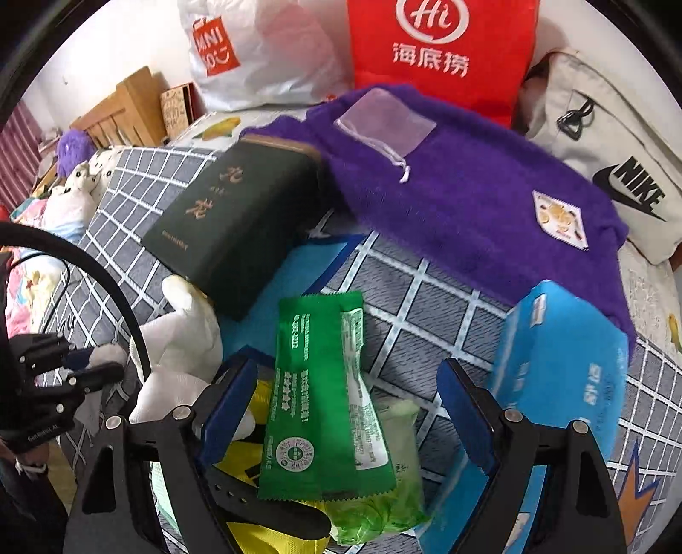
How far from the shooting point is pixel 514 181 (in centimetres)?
22.1

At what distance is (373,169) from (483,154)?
14.2cm

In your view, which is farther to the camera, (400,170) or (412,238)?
(400,170)

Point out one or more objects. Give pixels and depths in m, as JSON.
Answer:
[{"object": "green packet", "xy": [317, 396], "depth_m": 0.114}]

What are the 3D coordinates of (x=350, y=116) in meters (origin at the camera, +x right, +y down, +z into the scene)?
(0.004, -0.182, 0.231)

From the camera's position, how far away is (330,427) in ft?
0.333

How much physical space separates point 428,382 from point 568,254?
0.182 meters

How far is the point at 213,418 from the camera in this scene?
2.66 inches

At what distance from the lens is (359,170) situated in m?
0.174

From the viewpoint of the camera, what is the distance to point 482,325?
0.162m

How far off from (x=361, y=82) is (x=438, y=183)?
0.735ft

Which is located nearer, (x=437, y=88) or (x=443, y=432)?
(x=443, y=432)

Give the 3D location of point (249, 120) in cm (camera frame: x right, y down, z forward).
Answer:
(-14.4, -25.1, 31.0)

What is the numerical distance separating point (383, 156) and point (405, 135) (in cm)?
5.1

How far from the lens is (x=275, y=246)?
170 mm

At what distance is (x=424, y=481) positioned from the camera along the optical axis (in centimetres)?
12.1

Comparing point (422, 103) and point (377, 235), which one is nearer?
point (377, 235)

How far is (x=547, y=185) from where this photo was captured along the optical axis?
0.710 ft
